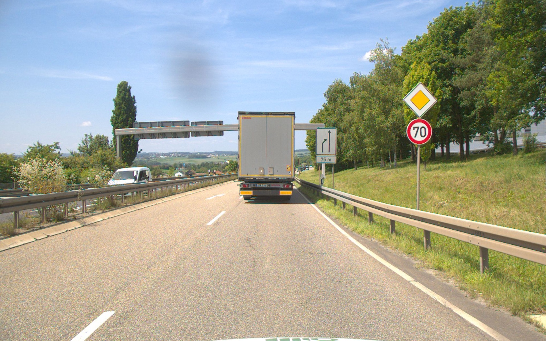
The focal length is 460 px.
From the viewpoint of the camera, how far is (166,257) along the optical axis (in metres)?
7.96

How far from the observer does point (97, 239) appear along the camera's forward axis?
1019 centimetres

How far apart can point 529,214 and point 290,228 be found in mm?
6011

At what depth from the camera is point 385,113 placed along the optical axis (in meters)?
42.2

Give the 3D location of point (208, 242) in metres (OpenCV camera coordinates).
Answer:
(-1.43, 1.48, 9.51)

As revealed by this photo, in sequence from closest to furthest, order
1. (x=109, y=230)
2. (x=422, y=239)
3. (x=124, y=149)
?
(x=422, y=239) → (x=109, y=230) → (x=124, y=149)

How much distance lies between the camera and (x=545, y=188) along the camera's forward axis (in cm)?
1336

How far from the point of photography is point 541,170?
1736 cm

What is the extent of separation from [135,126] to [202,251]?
5163 cm

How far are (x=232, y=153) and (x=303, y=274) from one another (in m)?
13.7

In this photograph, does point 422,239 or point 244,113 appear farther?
point 244,113

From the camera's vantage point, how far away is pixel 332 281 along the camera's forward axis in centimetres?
635

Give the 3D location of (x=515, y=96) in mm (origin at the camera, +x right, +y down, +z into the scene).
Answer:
(10923, -3104, 21016)

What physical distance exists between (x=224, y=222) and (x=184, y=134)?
4453cm

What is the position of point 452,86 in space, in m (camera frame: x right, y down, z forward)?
(14.33, -6.37, 37.64)

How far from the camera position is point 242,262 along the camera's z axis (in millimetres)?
7522

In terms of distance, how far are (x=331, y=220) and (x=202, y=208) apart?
20.6 feet

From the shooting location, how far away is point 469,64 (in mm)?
36847

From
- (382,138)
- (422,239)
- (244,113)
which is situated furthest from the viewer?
(382,138)

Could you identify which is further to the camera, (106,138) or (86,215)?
(106,138)

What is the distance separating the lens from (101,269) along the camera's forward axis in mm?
7011

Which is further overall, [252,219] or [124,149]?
[124,149]

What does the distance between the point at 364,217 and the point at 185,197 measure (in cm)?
1477
